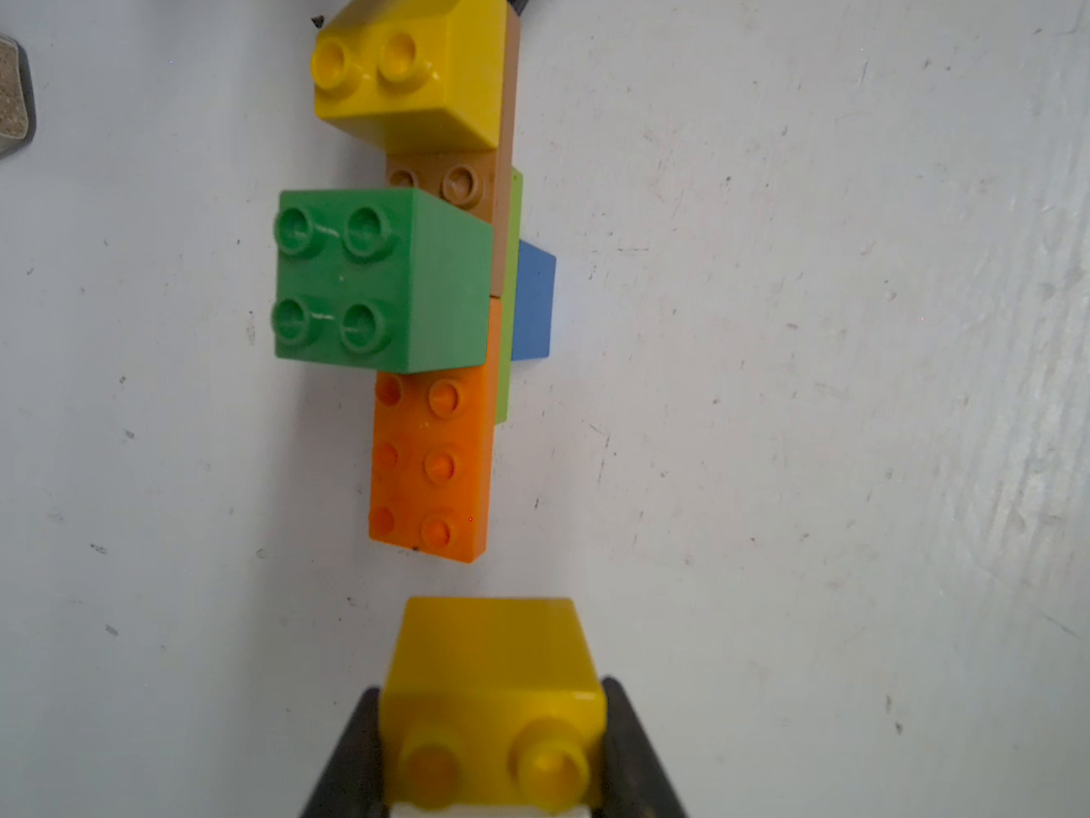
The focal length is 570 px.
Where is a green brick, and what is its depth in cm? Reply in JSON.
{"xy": [382, 301], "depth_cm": 10.3}
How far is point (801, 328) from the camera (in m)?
0.162
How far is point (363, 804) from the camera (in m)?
0.072
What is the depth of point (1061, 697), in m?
0.145
